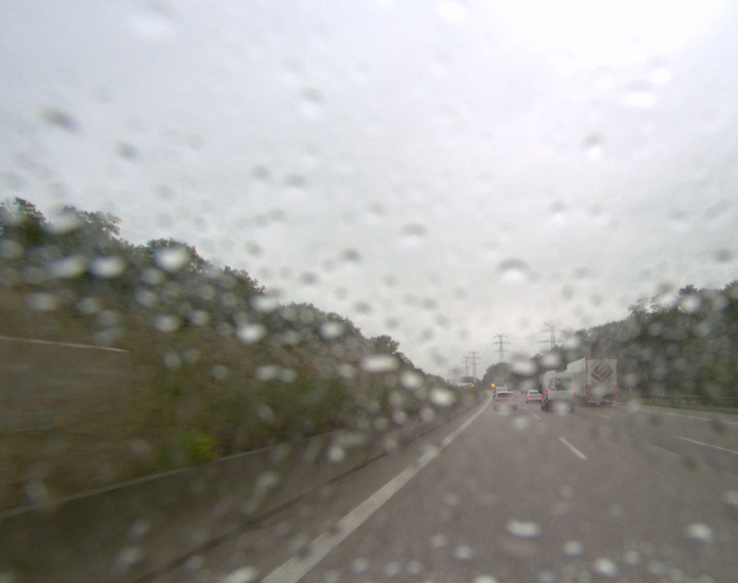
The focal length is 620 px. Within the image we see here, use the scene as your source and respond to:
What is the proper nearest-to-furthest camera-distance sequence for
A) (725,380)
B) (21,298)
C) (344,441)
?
(21,298) < (344,441) < (725,380)

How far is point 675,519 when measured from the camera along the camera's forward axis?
20.5 ft

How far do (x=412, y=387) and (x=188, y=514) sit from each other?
528 inches

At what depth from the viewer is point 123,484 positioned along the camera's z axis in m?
5.72

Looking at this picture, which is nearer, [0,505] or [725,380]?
[0,505]

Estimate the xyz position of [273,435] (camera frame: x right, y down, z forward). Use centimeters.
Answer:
(-138, 222, 984)

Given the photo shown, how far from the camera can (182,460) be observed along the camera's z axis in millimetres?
6722

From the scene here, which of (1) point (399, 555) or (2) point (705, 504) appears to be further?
(2) point (705, 504)

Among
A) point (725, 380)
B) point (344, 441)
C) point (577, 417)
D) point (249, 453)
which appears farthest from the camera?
point (577, 417)

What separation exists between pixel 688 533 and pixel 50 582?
18.0ft

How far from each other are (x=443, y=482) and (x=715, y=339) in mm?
73907

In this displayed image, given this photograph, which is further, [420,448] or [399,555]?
[420,448]

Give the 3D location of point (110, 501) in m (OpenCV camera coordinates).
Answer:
(-1.99, 1.68, 5.32)

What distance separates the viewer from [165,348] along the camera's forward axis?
7978 mm

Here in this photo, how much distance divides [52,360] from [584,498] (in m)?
6.30

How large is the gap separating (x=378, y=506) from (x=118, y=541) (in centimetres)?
370

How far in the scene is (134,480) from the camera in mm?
5866

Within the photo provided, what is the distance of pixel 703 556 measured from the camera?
4.74 metres

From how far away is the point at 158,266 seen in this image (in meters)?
83.0

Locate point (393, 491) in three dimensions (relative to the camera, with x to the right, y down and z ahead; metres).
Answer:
(0.41, 3.08, 9.51)

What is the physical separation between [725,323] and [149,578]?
79654 mm

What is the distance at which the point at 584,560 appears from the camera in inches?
195

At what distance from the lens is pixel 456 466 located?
40.0 ft
